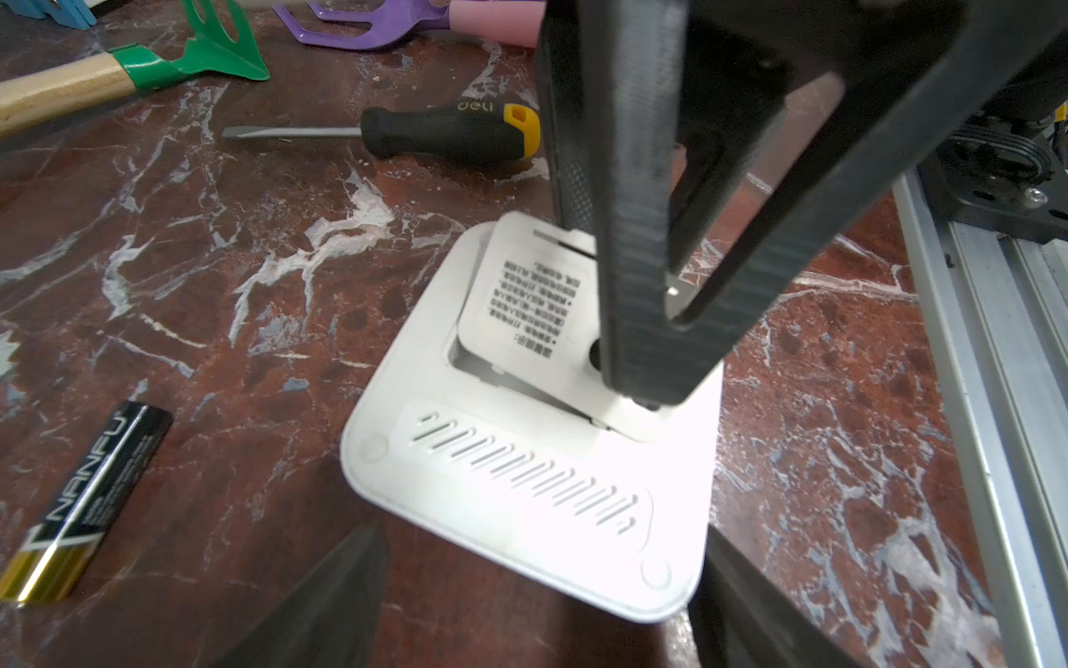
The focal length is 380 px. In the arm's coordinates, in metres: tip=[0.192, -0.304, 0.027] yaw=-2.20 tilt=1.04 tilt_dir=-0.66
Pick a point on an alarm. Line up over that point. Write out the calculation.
Alarm: pixel (521, 491)
Where the gripper would land: (533, 543)
Error right in the picture: about -0.003 m
Error up in the picture: about 0.008 m
Picture right, in the arm's axes = (cos(yaw), sin(yaw)) = (cos(-2.20), sin(-2.20)) = (-0.589, -0.808)
Picture up, in the arm's axes = (-sin(yaw), cos(yaw)) = (0.808, -0.589)
Move = error right * picture right + error up * picture up = -0.003 * (-0.589, -0.808) + 0.008 * (0.808, -0.589) = (0.008, -0.002) m
New position = tip + move = (0.192, -0.304) + (0.008, -0.002) = (0.200, -0.306) m
Distance to move = sqrt(0.008^2 + (-0.002)^2) = 0.008 m
Lined up already (within 0.02 m)? 0.008 < 0.02, so yes
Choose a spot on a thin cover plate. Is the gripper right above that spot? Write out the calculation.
Thin cover plate: pixel (521, 313)
Where the gripper would land: (533, 543)
Error right in the picture: about -0.005 m
Error up in the picture: about 0.047 m
Picture right, in the arm's axes = (cos(yaw), sin(yaw)) = (cos(-2.20), sin(-2.20)) = (-0.589, -0.808)
Picture up, in the arm's axes = (-sin(yaw), cos(yaw)) = (0.808, -0.589)
Move = error right * picture right + error up * picture up = -0.005 * (-0.589, -0.808) + 0.047 * (0.808, -0.589) = (0.041, -0.024) m
New position = tip + move = (0.192, -0.304) + (0.041, -0.024) = (0.233, -0.328) m
Distance to move = sqrt(0.041^2 + (-0.024)^2) = 0.048 m
Lined up (within 0.02 m)? 0.048 >= 0.02, so no
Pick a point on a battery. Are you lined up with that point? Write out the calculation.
Battery: pixel (87, 502)
Where the gripper would land: (533, 543)
Error right in the picture: about -0.122 m
Error up in the picture: about 0.009 m
Picture right, in the arm's axes = (cos(yaw), sin(yaw)) = (cos(-2.20), sin(-2.20)) = (-0.589, -0.808)
Picture up, in the arm's axes = (-sin(yaw), cos(yaw)) = (0.808, -0.589)
Move = error right * picture right + error up * picture up = -0.122 * (-0.589, -0.808) + 0.009 * (0.808, -0.589) = (0.079, 0.093) m
New position = tip + move = (0.192, -0.304) + (0.079, 0.093) = (0.271, -0.211) m
Distance to move = sqrt(0.079^2 + 0.093^2) = 0.122 m
Lined up (within 0.02 m)? 0.122 >= 0.02, so no
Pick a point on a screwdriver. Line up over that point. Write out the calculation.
Screwdriver: pixel (451, 132)
Where the gripper would land: (533, 543)
Error right in the picture: about -0.039 m
Error up in the picture: about 0.164 m
Picture right, in the arm's axes = (cos(yaw), sin(yaw)) = (cos(-2.20), sin(-2.20)) = (-0.589, -0.808)
Picture up, in the arm's axes = (-sin(yaw), cos(yaw)) = (0.808, -0.589)
Move = error right * picture right + error up * picture up = -0.039 * (-0.589, -0.808) + 0.164 * (0.808, -0.589) = (0.155, -0.065) m
New position = tip + move = (0.192, -0.304) + (0.155, -0.065) = (0.347, -0.369) m
Distance to move = sqrt(0.155^2 + (-0.065)^2) = 0.168 m
Lined up already (within 0.02 m)? 0.168 >= 0.02, so no
